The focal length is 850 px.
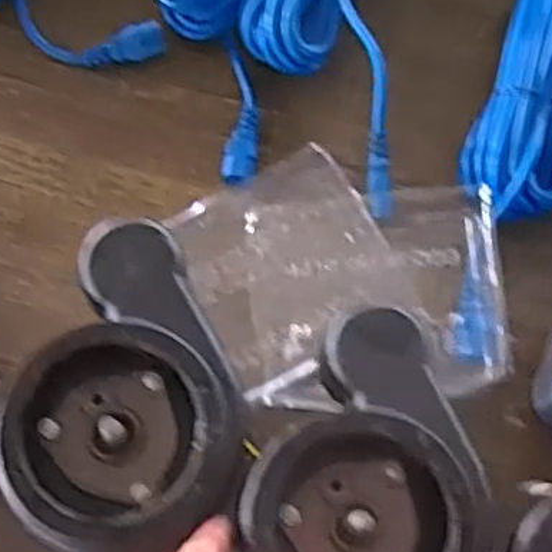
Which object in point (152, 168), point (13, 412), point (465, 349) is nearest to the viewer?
point (13, 412)

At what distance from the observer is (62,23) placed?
28.05 inches

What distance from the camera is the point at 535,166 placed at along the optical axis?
2.149 feet

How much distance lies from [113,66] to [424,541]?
0.458m

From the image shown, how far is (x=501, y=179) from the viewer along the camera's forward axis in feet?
2.115

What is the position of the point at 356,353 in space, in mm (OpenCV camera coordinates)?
(40, 40, 431)

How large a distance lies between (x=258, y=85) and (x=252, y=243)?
6.02 inches

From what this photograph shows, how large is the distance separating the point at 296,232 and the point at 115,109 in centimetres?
18.9

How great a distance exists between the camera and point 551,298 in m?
0.647

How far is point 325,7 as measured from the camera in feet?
2.268

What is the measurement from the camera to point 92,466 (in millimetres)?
420

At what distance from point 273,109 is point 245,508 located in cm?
37.1

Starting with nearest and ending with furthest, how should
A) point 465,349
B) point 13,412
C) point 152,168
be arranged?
point 13,412 → point 465,349 → point 152,168

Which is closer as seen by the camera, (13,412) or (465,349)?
(13,412)

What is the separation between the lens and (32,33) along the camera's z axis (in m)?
0.698

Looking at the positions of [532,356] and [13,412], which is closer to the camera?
[13,412]

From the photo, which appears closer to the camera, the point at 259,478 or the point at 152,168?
the point at 259,478

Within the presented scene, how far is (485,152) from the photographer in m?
0.657

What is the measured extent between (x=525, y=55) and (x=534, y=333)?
22.2 centimetres

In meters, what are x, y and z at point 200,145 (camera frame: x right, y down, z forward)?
(-0.060, -0.103, 0.683)

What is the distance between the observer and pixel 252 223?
631 mm

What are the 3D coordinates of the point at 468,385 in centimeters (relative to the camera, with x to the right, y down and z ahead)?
(12.7, 7.4, 57.1)
